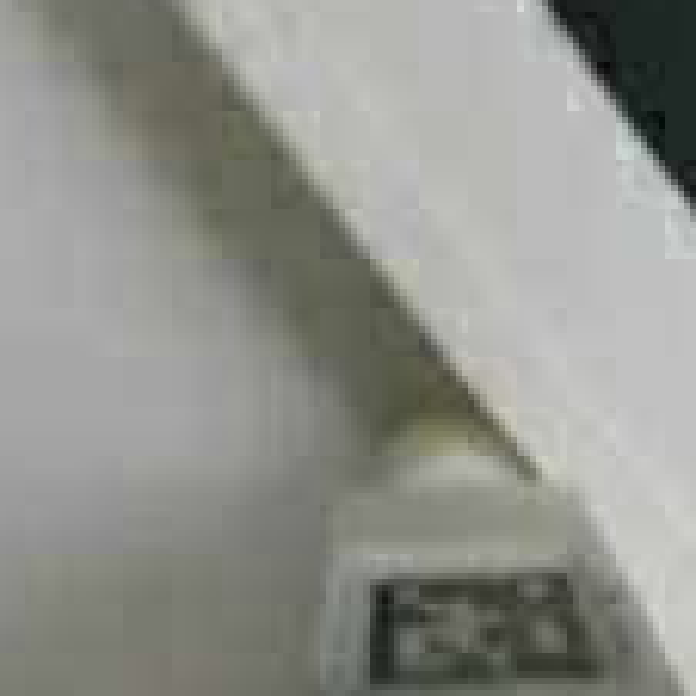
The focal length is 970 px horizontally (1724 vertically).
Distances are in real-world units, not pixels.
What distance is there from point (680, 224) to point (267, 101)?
0.175 feet

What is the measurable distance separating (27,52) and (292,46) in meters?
0.050

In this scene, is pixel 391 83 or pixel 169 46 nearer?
pixel 391 83

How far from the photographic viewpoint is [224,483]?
15.6 cm

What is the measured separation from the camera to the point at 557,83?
122 millimetres

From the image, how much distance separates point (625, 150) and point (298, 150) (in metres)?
0.042

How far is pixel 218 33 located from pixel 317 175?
0.051ft

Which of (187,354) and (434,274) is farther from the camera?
(187,354)

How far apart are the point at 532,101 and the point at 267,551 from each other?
61 mm

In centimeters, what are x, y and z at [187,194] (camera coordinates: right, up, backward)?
(-2.4, 1.3, -15.3)

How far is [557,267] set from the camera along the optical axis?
0.124m

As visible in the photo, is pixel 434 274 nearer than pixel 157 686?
Yes

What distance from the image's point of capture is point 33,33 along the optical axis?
15.2 centimetres

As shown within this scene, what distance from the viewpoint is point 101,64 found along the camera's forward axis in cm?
15.2

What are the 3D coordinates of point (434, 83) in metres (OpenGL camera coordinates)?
(0.011, 0.019, -0.123)

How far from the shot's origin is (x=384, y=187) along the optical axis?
0.125m

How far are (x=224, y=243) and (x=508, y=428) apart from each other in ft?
0.164

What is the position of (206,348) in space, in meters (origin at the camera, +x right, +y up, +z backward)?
(-0.022, 0.000, -0.154)

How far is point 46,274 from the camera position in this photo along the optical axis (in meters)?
0.155

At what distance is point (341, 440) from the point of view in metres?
0.154

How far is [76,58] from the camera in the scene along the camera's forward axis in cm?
15.2
